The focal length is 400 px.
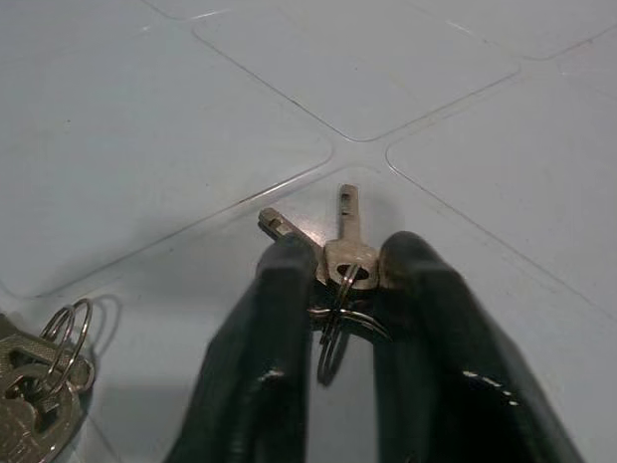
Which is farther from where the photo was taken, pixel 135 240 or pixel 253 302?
pixel 135 240

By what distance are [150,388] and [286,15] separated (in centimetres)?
17.8

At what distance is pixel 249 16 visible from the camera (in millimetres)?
194

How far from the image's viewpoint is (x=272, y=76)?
165 mm

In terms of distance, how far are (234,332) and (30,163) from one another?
97mm

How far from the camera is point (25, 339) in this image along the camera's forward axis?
0.303 feet

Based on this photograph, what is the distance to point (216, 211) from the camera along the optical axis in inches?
4.70

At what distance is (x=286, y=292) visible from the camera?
0.082m

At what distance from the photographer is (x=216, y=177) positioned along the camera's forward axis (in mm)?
128

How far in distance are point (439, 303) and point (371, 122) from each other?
9.2 cm

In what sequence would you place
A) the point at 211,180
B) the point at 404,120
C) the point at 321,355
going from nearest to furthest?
the point at 321,355, the point at 211,180, the point at 404,120

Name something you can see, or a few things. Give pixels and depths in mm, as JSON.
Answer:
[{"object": "keys", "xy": [342, 261], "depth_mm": 115}]

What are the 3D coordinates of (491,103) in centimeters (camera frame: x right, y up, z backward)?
(7.4, 5.2, -16.4)

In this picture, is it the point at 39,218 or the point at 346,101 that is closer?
the point at 39,218

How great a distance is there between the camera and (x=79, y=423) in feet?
0.276

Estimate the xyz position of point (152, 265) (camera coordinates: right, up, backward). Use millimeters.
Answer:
(-41, -9, -107)

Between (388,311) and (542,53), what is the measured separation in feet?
0.545

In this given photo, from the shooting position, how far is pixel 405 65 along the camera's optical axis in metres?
0.177
